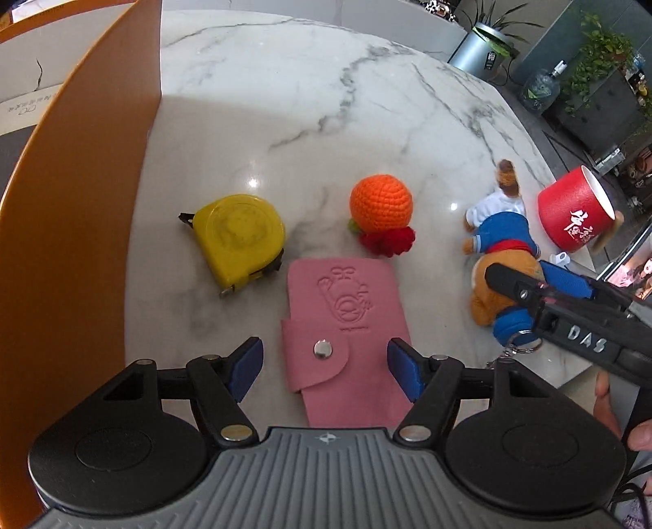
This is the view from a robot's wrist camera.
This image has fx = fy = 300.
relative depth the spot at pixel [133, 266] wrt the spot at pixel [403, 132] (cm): -13.4
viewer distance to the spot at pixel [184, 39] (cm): 26.6
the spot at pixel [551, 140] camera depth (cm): 172.1
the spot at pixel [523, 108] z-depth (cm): 176.6
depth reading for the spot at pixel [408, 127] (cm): 30.0
